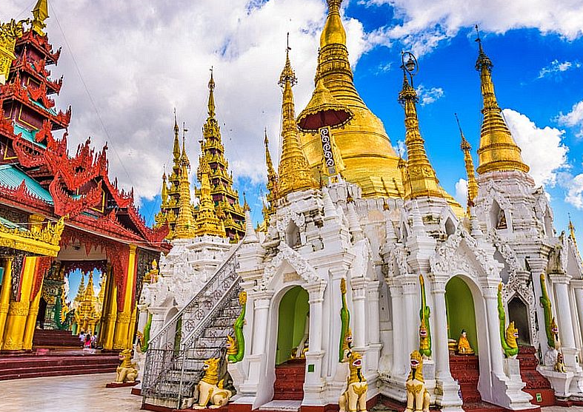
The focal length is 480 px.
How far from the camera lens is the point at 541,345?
1072 centimetres

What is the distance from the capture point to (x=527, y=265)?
11.4 m

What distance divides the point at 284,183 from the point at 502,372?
20.0 ft

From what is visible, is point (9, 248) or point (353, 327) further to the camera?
point (9, 248)

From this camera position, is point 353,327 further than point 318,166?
No

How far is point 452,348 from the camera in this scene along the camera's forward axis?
33.5 feet

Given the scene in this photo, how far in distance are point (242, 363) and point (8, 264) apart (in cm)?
1327

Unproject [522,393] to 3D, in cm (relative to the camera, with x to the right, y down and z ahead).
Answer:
(416, 336, 867)

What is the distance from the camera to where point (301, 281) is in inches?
365

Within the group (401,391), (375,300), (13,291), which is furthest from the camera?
(13,291)

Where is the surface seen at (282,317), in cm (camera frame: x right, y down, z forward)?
(-19, 247, 1075)

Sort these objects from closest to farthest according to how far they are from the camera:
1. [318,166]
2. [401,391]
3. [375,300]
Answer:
[401,391]
[375,300]
[318,166]

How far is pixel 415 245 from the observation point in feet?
31.3

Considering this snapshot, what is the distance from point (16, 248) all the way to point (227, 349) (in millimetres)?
5742

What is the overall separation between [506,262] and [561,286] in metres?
1.35

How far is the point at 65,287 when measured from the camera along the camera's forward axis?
113 feet

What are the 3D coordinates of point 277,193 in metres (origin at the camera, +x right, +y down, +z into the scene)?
(-0.36, -0.34, 12.65)

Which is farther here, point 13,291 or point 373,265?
point 13,291

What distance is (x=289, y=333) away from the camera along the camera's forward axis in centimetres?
1100

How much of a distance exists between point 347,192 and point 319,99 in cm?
394

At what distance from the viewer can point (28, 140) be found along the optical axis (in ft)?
69.8

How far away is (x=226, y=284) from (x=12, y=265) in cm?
1047

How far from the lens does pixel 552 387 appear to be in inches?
394
